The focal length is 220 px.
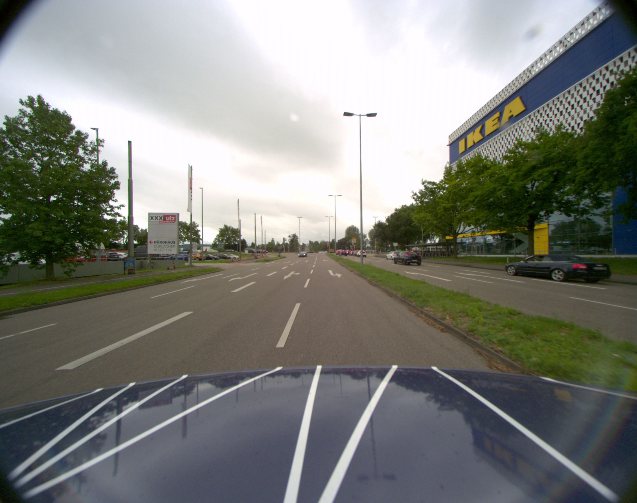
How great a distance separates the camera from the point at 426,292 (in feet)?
24.8

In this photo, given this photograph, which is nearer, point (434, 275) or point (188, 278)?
point (434, 275)

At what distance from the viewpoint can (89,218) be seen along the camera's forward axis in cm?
1201

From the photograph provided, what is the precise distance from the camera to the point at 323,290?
375 inches

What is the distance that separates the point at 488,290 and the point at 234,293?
1027 cm

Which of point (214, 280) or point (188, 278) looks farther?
point (188, 278)

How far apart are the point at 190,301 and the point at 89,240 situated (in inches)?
435

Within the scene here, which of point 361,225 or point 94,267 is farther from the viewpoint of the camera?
point 94,267

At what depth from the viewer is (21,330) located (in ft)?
18.5

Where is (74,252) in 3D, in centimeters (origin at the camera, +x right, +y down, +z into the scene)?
(-1421, -8, 1298)

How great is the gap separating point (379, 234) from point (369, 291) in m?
51.0

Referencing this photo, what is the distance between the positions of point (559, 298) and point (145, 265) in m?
34.0

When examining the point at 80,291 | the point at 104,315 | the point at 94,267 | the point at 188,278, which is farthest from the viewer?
the point at 94,267

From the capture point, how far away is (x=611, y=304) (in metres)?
6.75

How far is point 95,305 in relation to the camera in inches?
323

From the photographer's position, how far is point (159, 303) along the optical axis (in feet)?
26.8

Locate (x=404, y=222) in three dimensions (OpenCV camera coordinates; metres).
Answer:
(19.89, -7.32, 52.26)

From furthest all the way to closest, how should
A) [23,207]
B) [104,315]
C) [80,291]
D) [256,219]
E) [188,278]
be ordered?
[256,219] → [188,278] → [23,207] → [80,291] → [104,315]

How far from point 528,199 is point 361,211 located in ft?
50.5

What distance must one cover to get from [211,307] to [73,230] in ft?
39.7

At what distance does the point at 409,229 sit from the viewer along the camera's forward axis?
5125 centimetres

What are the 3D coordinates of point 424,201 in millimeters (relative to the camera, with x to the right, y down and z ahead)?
(15632, -7810, 33336)

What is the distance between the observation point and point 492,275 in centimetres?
1478
